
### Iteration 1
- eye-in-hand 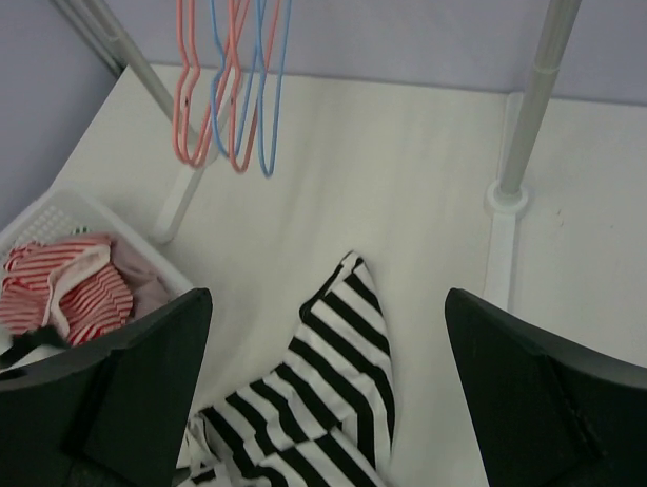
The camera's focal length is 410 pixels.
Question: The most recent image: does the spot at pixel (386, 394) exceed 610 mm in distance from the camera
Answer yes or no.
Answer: No.

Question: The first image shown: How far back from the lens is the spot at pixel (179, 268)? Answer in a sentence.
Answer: Measured from the camera, the spot at pixel (179, 268) is 655 mm away.


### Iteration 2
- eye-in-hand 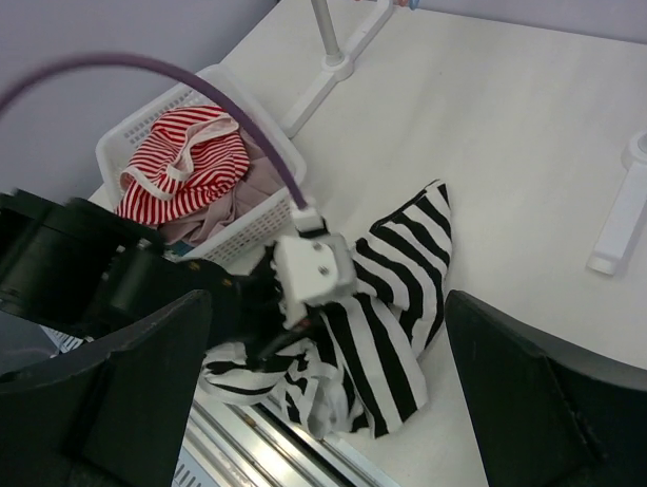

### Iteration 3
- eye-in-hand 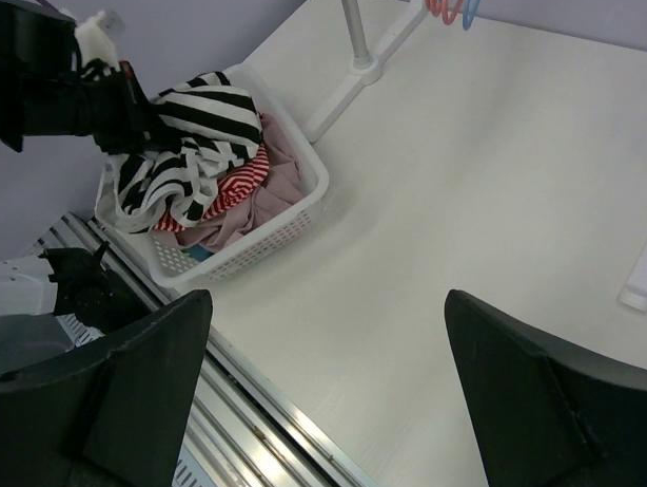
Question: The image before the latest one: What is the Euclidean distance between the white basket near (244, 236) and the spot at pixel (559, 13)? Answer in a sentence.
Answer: From the white basket near (244, 236) to the spot at pixel (559, 13) it is 607 mm.

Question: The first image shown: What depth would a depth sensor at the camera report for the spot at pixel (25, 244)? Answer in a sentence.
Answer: From the lens, the spot at pixel (25, 244) is about 617 mm away.

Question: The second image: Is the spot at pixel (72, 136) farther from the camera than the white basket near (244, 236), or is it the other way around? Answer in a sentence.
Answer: Between the spot at pixel (72, 136) and the white basket near (244, 236), the object deeper in the scene is the spot at pixel (72, 136).

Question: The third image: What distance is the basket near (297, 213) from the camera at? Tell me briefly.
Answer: The basket near (297, 213) is at a depth of 517 mm.

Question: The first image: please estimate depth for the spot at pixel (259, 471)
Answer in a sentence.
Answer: The image puts the spot at pixel (259, 471) at a depth of 468 mm.

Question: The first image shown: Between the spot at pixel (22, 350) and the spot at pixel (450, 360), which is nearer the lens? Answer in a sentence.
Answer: Of the two, the spot at pixel (450, 360) and the spot at pixel (22, 350), the one nearest the camera is the spot at pixel (22, 350).

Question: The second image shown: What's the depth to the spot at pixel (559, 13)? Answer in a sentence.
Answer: The spot at pixel (559, 13) lies at roughly 644 mm from the camera.

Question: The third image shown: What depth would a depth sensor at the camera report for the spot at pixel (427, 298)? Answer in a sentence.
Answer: The range from the camera to the spot at pixel (427, 298) is 518 mm.

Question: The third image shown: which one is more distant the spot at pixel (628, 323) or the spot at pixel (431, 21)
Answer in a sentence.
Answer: Of the spot at pixel (628, 323) and the spot at pixel (431, 21), the one sitting further away is the spot at pixel (431, 21).

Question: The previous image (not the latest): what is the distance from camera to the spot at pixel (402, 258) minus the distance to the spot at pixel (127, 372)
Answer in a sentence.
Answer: Subtracting the depth of the spot at pixel (127, 372) from that of the spot at pixel (402, 258) gives 422 mm.

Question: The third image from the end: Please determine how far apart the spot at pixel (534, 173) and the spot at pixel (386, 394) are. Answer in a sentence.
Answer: Going straight from the spot at pixel (534, 173) to the spot at pixel (386, 394) covers 382 mm.

